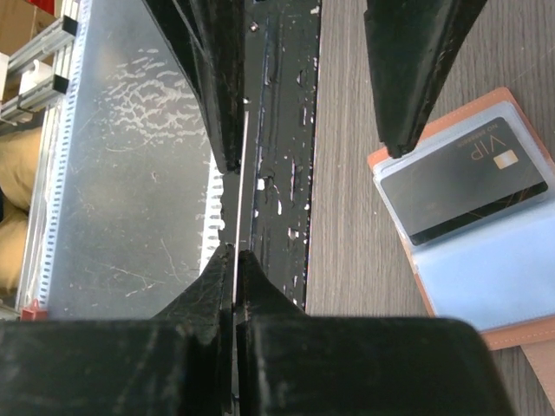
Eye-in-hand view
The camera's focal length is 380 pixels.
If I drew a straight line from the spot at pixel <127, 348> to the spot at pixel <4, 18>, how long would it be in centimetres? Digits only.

284.0

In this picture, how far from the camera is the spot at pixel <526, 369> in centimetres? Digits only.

23.9

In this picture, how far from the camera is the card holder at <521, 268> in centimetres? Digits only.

24.0

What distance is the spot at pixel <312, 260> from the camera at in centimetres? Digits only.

33.0

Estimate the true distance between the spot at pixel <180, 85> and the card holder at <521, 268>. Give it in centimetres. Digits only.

40.0

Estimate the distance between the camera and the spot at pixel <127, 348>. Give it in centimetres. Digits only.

3.1

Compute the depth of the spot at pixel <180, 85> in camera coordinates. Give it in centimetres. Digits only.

46.5

